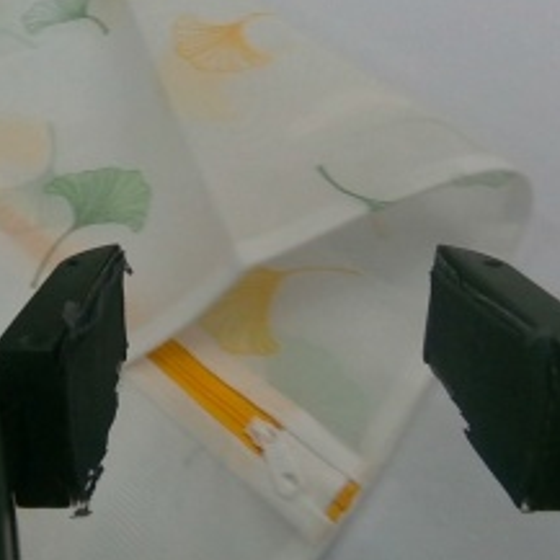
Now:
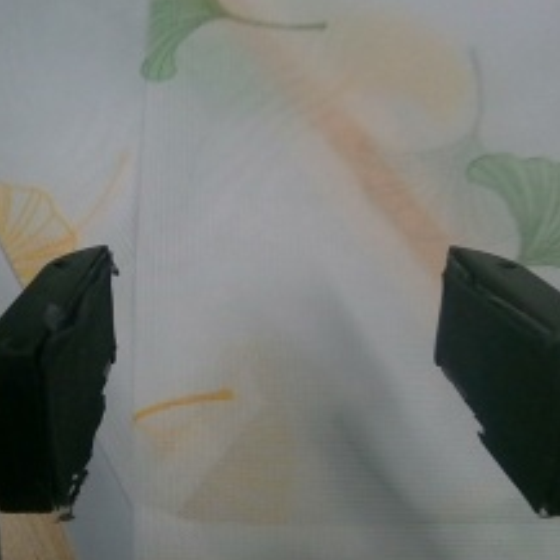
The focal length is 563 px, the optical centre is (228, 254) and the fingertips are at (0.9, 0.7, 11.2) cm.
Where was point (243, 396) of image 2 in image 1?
out of view
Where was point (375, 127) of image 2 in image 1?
out of view
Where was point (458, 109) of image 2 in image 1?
[39, 158]
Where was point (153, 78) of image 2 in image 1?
out of view
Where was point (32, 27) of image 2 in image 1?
out of view
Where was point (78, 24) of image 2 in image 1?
out of view
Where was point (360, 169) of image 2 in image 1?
out of view
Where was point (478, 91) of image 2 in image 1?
[53, 145]
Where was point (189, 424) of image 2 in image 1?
out of view
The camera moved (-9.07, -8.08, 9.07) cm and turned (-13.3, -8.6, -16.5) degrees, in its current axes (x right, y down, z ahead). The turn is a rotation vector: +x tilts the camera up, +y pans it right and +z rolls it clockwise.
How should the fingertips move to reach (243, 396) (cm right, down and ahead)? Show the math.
In image 1: out of view, so can't triangulate
Depth by eye: about 13.4 cm
Right of the camera = (x - centre x) * depth / focal length = (243 - 228) * 13.4 / 563 = 0.4 cm
Down from the camera = (y - centre y) * depth / focal length = (396 - 254) * 13.4 / 563 = 3.4 cm
Offset = (right, down, depth) - fingertips = (0.4, 3.4, 13.4) - (0.9, 0.7, 11.2) = (-0.5, 2.7, 2.2) cm
Would closing now pinch that exact spot? no
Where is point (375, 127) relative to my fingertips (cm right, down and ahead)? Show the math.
In image 1: out of view, so can't triangulate
Depth by eye: about 15.9 cm
Right of the camera = (x - centre x) * depth / focal length = (375 - 228) * 15.9 / 563 = 4.2 cm
Down from the camera = (y - centre y) * depth / focal length = (127 - 254) * 15.9 / 563 = -3.6 cm
Offset = (right, down, depth) - fingertips = (4.2, -3.6, 15.9) - (0.9, 0.7, 11.2) = (3.3, -4.3, 4.7) cm
Would closing now pinch that exact spot? no
